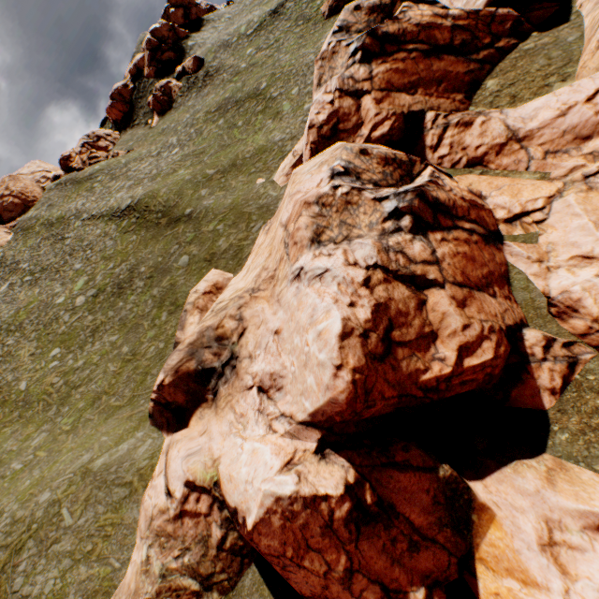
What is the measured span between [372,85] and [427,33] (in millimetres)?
5287

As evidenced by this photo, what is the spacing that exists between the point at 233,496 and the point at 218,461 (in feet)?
5.91

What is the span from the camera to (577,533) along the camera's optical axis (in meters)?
8.84

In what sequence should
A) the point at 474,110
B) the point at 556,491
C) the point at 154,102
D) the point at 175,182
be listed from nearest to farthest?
the point at 556,491 < the point at 474,110 < the point at 175,182 < the point at 154,102

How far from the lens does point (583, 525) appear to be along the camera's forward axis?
888 cm

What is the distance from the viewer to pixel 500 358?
35.7 feet

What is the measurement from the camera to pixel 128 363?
23.8 metres

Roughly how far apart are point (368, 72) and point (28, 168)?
9658 cm

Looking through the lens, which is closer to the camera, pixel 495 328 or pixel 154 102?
pixel 495 328

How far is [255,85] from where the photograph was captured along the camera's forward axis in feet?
131

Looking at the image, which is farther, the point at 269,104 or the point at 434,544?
the point at 269,104

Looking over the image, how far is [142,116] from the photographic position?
57.8m

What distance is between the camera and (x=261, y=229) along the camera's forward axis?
24672 mm

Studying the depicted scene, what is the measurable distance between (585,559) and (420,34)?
92.4 ft

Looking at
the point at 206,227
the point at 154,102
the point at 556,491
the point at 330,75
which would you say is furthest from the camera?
the point at 154,102

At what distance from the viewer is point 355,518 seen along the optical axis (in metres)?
9.83

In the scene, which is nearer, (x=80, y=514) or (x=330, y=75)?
(x=80, y=514)

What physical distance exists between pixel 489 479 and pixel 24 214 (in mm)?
67834

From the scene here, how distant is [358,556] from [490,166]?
2000 cm

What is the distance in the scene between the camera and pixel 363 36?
2072 centimetres

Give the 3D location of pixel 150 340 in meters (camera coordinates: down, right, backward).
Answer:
(3.32, -12.18, -24.44)

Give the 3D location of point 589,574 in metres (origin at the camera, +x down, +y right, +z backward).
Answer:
(7.56, 7.97, -8.24)

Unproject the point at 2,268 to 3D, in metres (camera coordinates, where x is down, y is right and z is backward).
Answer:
(-4.29, -40.62, -40.94)
